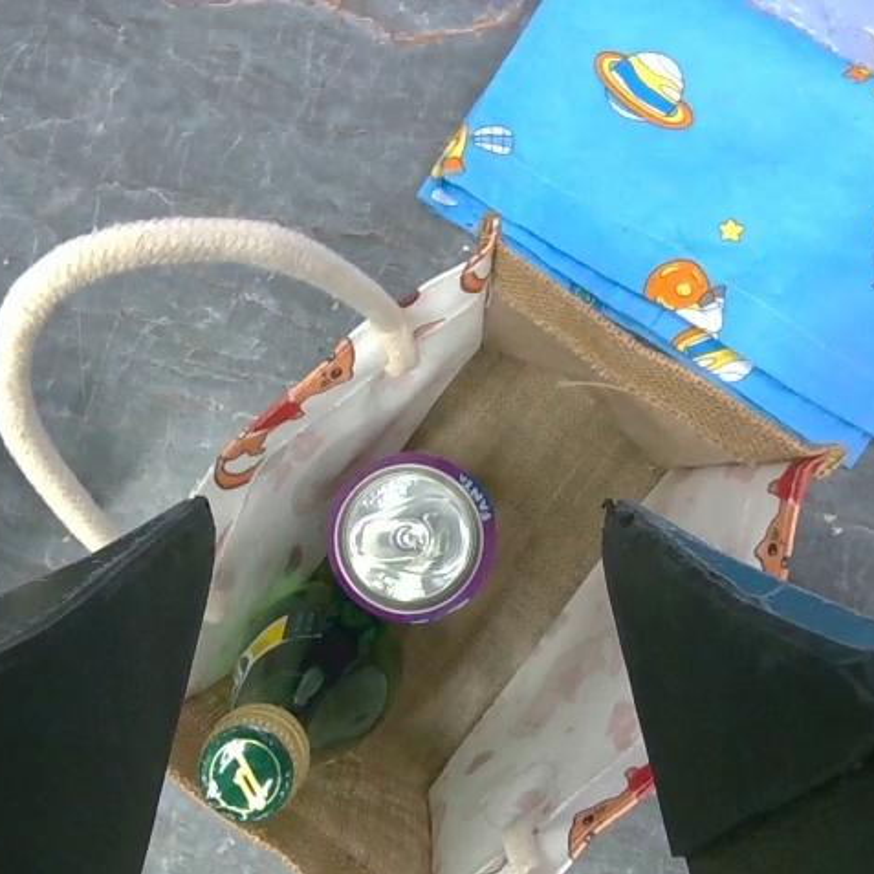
In the depth comparison of the purple can and the canvas bag seen at [497, 374], the closer one is the purple can.
The width across the purple can works out to 62 mm.
Measured in 3D, the distance from the canvas bag seen at [497, 374] to the purple can seen at [411, 526] is 141 mm.
